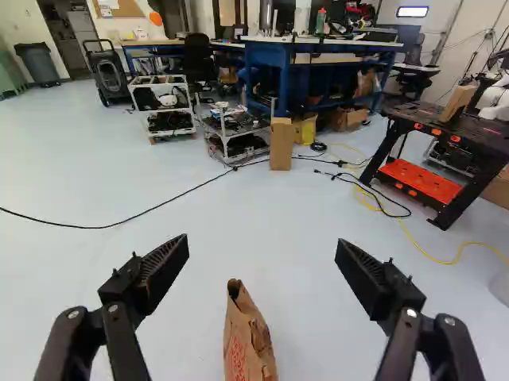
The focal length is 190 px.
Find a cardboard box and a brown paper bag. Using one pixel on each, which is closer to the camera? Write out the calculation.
Cardboard box: pixel (281, 126), depth: about 159.8 cm
Brown paper bag: pixel (248, 353), depth: about 55.7 cm
Compare the depths: 55.7 < 159.8
Closer: brown paper bag
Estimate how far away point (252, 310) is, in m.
0.67
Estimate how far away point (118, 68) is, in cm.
287.8
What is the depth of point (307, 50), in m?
1.57
